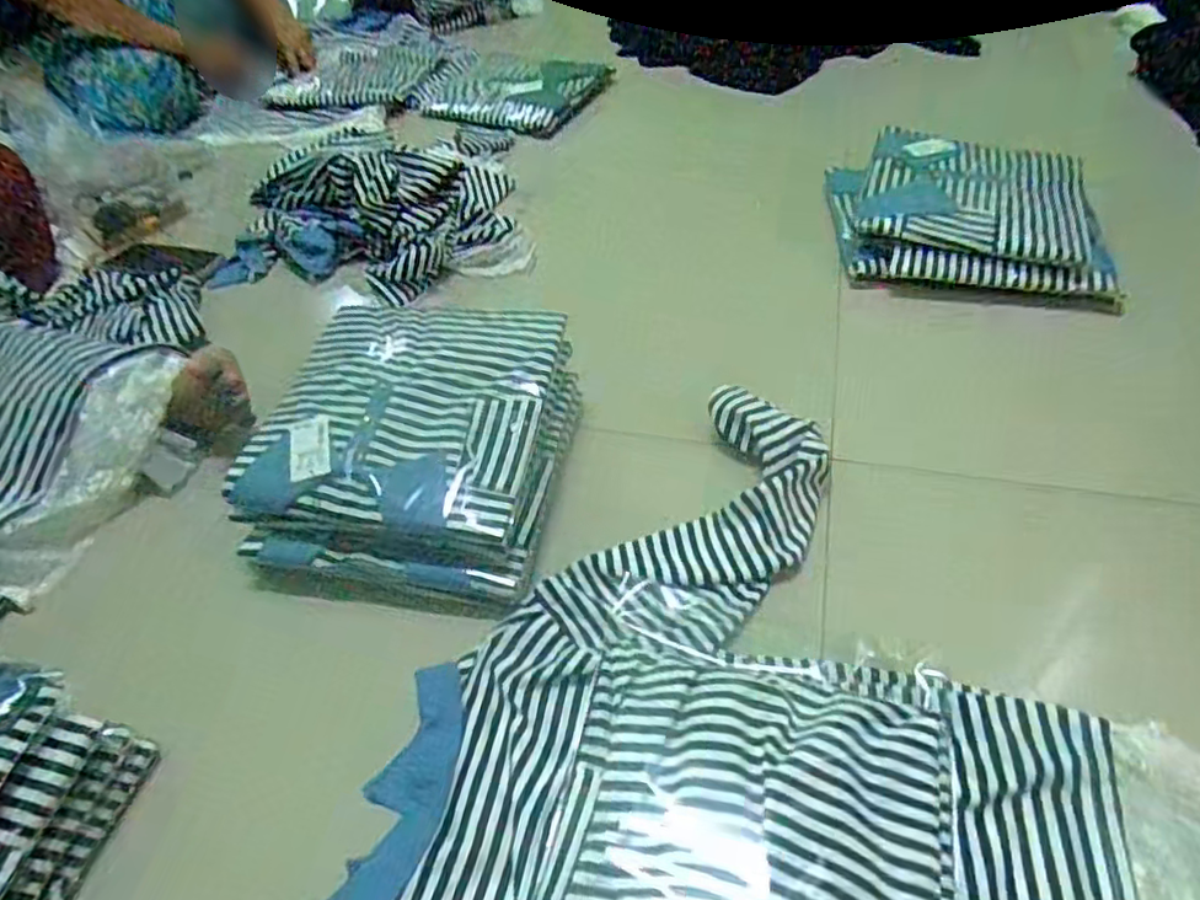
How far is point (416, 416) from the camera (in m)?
0.706
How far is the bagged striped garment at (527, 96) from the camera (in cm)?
141.3
